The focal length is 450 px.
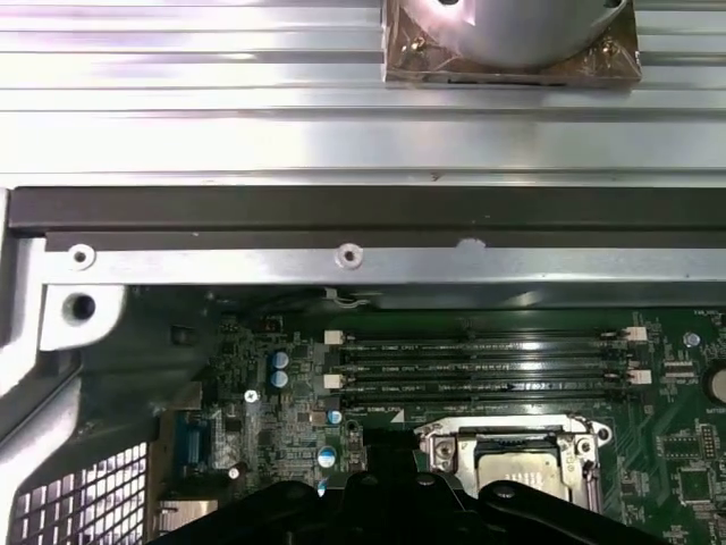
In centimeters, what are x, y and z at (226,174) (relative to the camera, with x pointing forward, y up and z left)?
(26.3, 6.1, 8.0)

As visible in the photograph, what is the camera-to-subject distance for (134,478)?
17.4cm

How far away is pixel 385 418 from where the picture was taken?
226 mm

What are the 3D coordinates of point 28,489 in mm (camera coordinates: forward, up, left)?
(94, -45, 71)

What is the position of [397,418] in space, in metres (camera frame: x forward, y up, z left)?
(0.226, -0.071, -0.017)

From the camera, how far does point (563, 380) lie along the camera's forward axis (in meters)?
0.230

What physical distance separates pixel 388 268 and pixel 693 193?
62 mm

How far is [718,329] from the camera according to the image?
0.238m

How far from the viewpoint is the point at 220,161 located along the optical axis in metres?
0.264

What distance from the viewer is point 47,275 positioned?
8.2cm

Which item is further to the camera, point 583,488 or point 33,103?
point 33,103

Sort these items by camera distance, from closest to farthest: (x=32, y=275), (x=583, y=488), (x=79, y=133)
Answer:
(x=32, y=275)
(x=583, y=488)
(x=79, y=133)

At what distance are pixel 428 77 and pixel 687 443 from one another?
0.250 meters

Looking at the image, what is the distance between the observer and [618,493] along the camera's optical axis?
223 mm

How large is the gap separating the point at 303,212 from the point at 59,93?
26.4 centimetres

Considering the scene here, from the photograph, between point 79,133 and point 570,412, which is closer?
point 570,412

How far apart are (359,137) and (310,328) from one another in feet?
0.400

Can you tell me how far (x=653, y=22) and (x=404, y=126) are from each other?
18.3cm

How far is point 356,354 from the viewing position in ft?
0.747

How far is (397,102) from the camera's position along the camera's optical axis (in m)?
0.279

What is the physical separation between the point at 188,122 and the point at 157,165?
3.3 centimetres

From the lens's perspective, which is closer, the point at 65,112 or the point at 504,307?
the point at 504,307

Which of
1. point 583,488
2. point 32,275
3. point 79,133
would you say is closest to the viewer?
point 32,275
